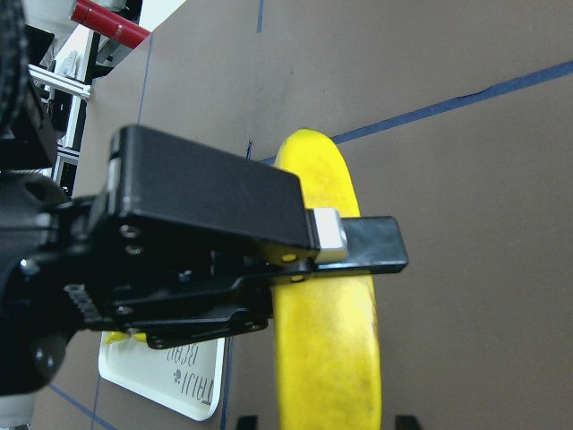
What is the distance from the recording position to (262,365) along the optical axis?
45.7cm

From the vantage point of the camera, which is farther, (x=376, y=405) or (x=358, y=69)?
(x=358, y=69)

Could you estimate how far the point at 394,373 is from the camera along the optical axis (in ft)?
1.12

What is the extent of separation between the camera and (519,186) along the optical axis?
298 millimetres

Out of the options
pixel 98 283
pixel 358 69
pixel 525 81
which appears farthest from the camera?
pixel 358 69

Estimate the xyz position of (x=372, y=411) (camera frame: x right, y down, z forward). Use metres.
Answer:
(0.027, 0.063, 0.133)

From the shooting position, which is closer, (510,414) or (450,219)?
(510,414)

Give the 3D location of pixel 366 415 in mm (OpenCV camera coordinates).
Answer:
(25, 64, 132)

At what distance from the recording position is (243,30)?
2.071 feet

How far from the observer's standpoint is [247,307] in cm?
15.9

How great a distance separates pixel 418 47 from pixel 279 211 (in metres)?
0.33

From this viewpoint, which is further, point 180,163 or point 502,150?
point 502,150

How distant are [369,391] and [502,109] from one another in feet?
0.88

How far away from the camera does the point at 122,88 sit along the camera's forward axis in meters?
1.00

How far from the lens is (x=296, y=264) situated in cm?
13.5

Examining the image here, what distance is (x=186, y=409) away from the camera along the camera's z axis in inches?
21.07

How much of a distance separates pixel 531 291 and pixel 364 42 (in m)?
0.30

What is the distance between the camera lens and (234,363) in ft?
1.62

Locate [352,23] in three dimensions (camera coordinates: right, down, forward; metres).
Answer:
(0.072, -0.211, 0.459)

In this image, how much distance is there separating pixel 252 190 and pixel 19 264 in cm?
6.9

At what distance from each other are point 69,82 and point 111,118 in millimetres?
276

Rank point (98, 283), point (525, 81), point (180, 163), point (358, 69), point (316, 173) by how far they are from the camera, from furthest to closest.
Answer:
point (358, 69) > point (525, 81) > point (316, 173) > point (98, 283) > point (180, 163)

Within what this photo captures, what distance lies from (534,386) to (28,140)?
1.035ft
